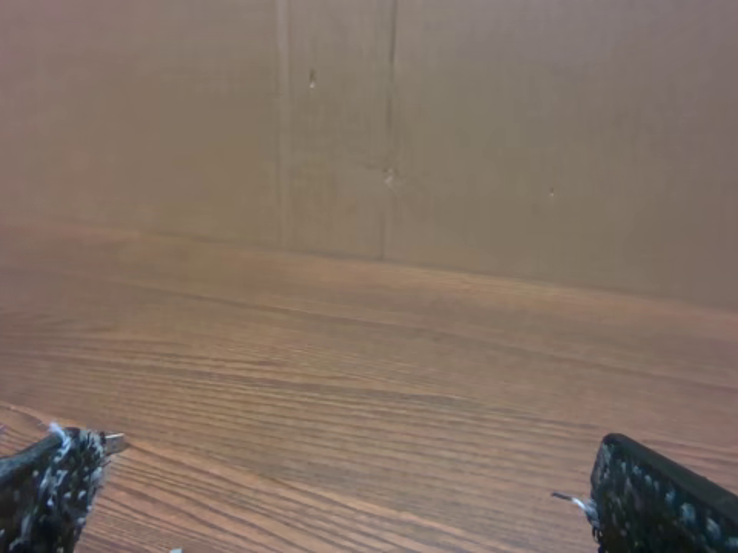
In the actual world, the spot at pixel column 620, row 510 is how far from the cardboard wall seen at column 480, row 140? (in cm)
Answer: roughly 53.0 cm
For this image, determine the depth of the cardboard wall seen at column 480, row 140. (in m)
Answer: roughly 0.573 m
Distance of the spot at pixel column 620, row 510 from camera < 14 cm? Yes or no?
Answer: yes
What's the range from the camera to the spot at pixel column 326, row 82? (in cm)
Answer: roughly 59.6 cm
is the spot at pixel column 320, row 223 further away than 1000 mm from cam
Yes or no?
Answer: no
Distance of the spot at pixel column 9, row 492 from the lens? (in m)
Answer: roughly 0.068 m
